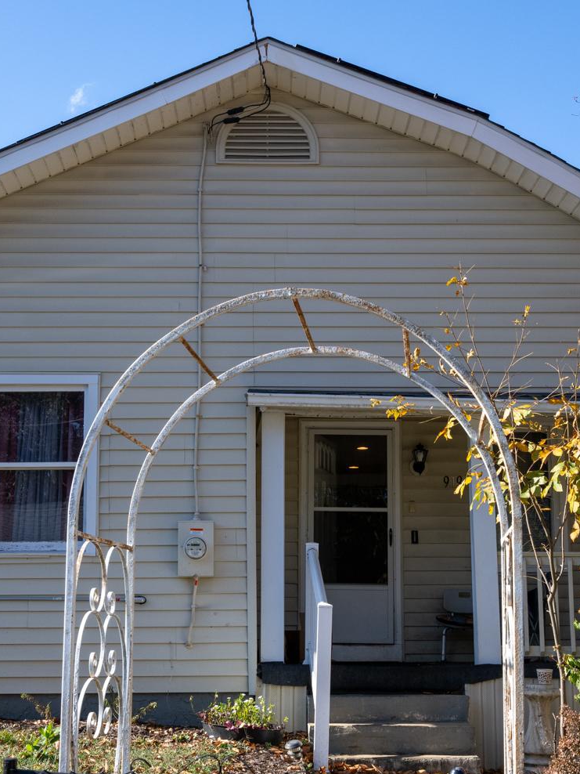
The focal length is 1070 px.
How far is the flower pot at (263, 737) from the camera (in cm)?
794.9
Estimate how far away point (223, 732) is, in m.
8.008
